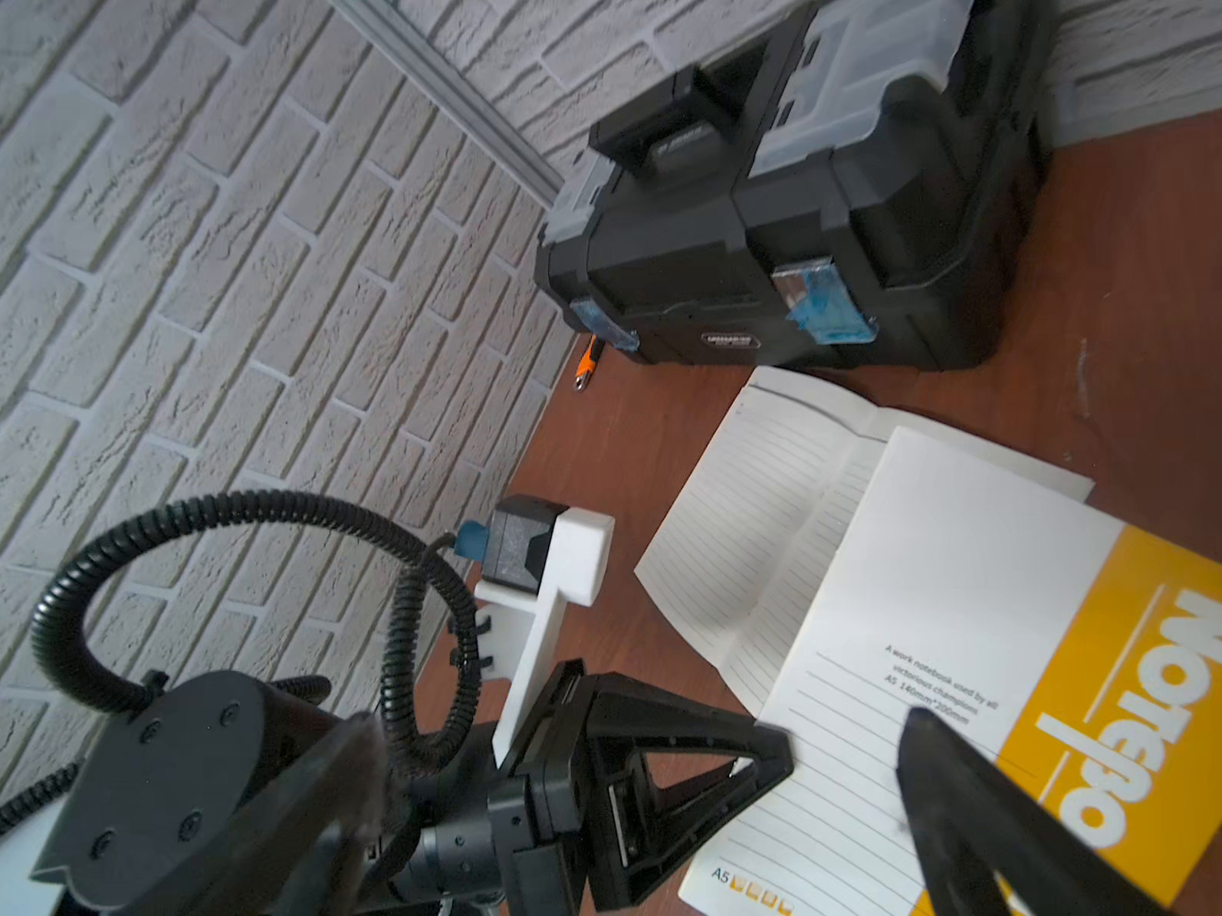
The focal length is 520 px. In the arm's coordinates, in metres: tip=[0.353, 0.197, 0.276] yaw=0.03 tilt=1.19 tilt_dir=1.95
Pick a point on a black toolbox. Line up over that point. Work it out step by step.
Black toolbox: at (794, 211)
Spot straight below the gripper: (994, 797)
Offset right in the image ≈ 0.019 m, after correcting for the viewing angle (in raw pixels, the point is left of the landing spot)
Offset up in the image ≈ 0.261 m
Image right, in the arm's axes = (cos(yaw), sin(yaw)) = (cos(0.03), sin(0.03)) = (1.000, 0.030)
Image up, in the arm's axes = (-sin(yaw), cos(yaw)) = (-0.030, 1.000)
Move = offset right × image right + offset up × image up = 0.019 × (1.000, 0.030) + 0.261 × (-0.030, 1.000) = (0.011, 0.262) m
New position = tip + move = (0.353, 0.197) + (0.011, 0.262) = (0.364, 0.459) m
Distance to move = √(0.011² + 0.262²) = 0.262 m
Lined up before moving (within 0.02 m)? 0.262 ≥ 0.02, so no
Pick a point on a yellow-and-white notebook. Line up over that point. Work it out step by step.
Yellow-and-white notebook: at (1106, 658)
Spot straight below the gripper: (994, 797)
Offset right in the image ≈ 0.068 m
Offset up in the image ≈ 0.032 m
Image right, in the arm's axes = (cos(yaw), sin(yaw)) = (cos(0.03), sin(0.03)) = (1.000, 0.030)
Image up, in the arm's axes = (-sin(yaw), cos(yaw)) = (-0.030, 1.000)
Move = offset right × image right + offset up × image up = 0.068 × (1.000, 0.030) + 0.032 × (-0.030, 1.000) = (0.067, 0.034) m
New position = tip + move = (0.353, 0.197) + (0.067, 0.034) = (0.420, 0.231) m
Distance to move = √(0.067² + 0.034²) = 0.075 m
Lined up before moving (within 0.02 m)? 0.075 ≥ 0.02, so no
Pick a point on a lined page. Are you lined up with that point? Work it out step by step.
Lined page: at (773, 454)
Spot straight below the gripper: (994, 797)
Offset right in the image ≈ -0.087 m
Offset up in the image ≈ 0.229 m
Image right, in the arm's axes = (cos(yaw), sin(yaw)) = (cos(0.03), sin(0.03)) = (1.000, 0.030)
Image up, in the arm's axes = (-sin(yaw), cos(yaw)) = (-0.030, 1.000)
Move = offset right × image right + offset up × image up = -0.087 × (1.000, 0.030) + 0.229 × (-0.030, 1.000) = (-0.094, 0.226) m
New position = tip + move = (0.353, 0.197) + (-0.094, 0.226) = (0.259, 0.423) m
Distance to move = √((-0.094)² + 0.226²) = 0.245 m
Lined up (within 0.02 m)? 0.245 ≥ 0.02, so no
